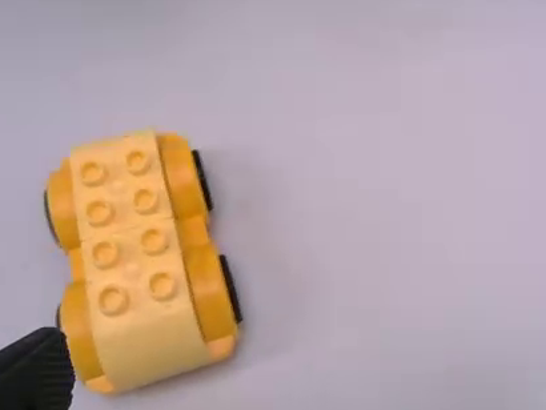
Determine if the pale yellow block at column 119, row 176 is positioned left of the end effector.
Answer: yes
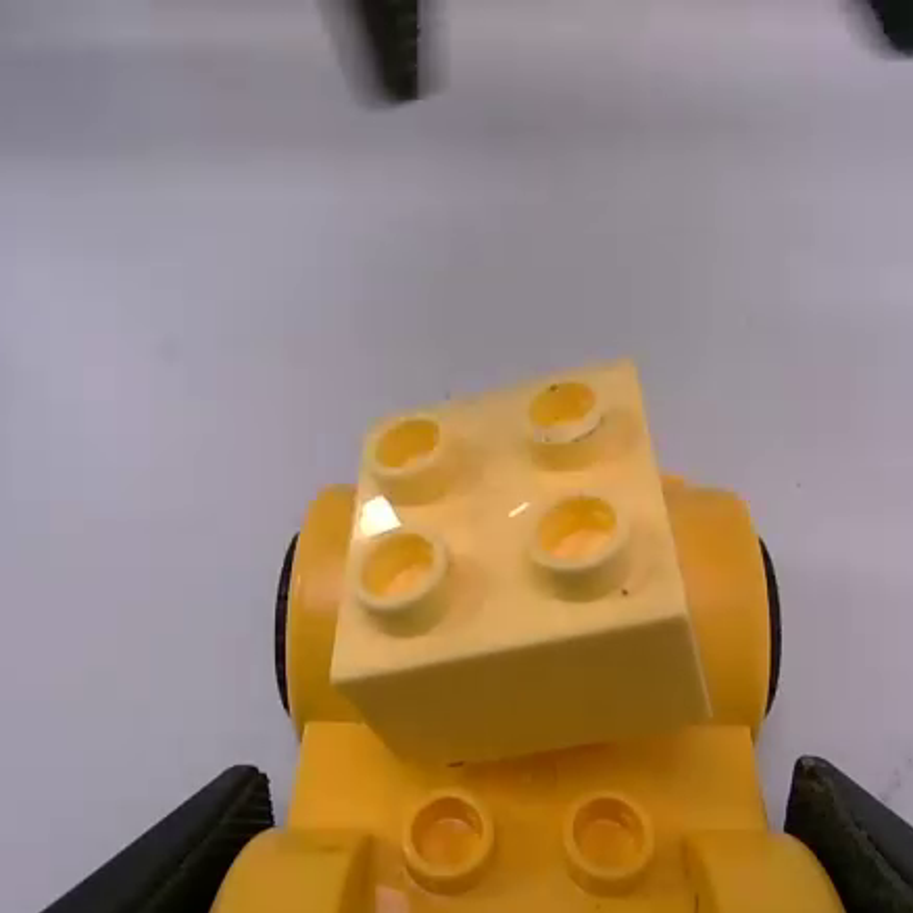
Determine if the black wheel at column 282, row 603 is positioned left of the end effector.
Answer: yes
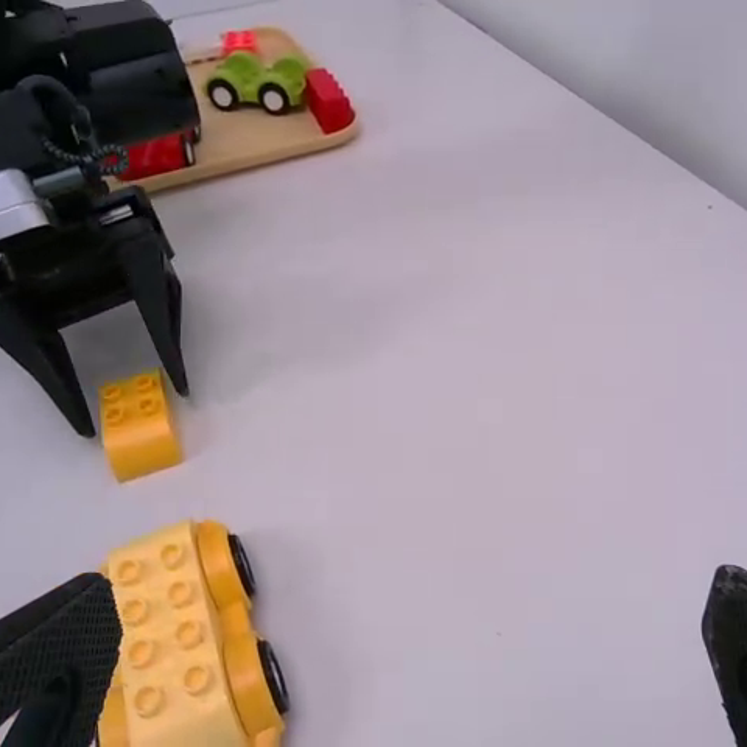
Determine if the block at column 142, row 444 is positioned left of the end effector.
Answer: yes
